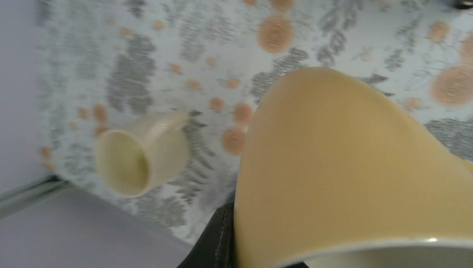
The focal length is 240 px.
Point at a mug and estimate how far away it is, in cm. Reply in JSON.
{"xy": [150, 159], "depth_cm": 28.0}
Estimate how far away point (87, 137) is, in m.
0.423
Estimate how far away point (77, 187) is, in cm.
51.5
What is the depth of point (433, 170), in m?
0.066
